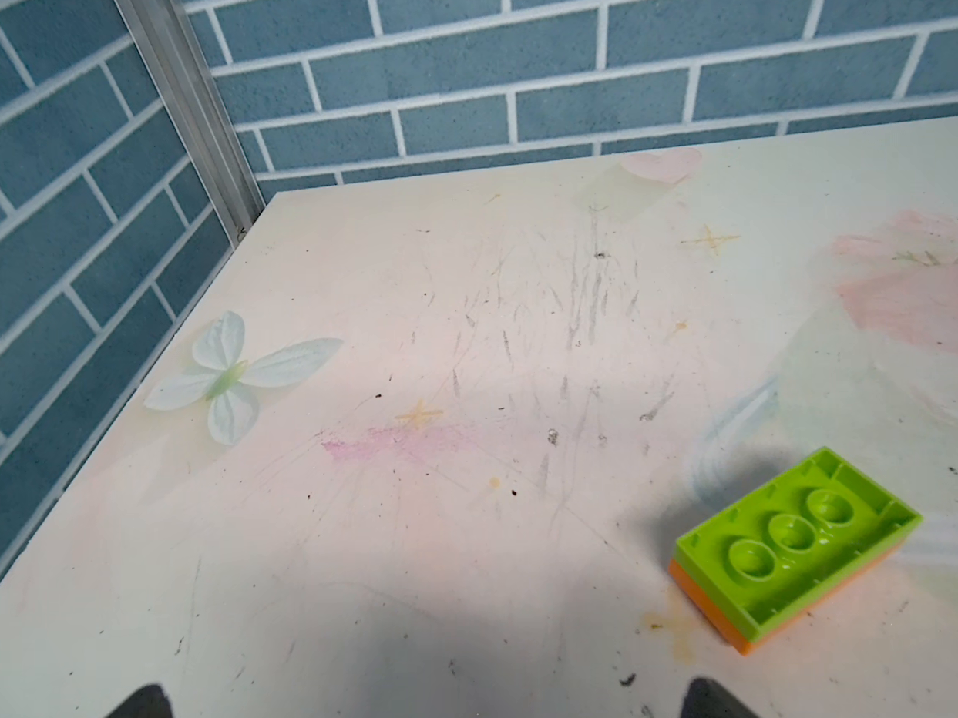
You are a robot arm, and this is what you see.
Operator: To get my fingers lined up with the small green toy brick at (794, 547), which way and how far do I move sideways (cm)?
Robot: right 12.2
